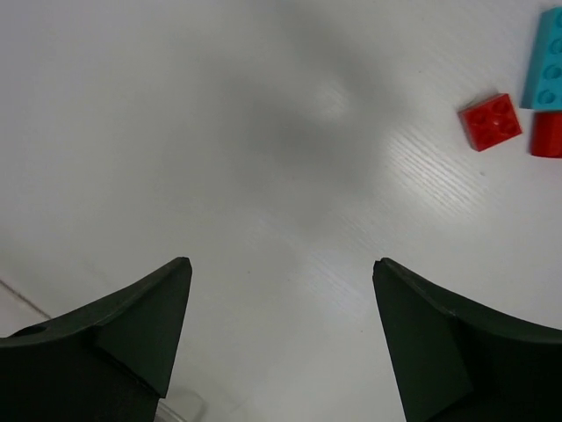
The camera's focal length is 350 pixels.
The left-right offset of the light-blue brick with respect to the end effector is 182 mm to the right.
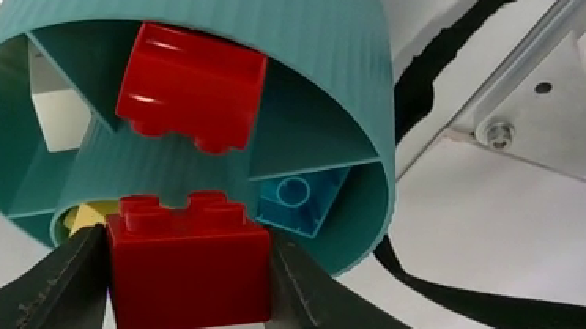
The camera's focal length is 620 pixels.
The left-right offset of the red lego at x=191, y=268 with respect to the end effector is 2 mm to the right.
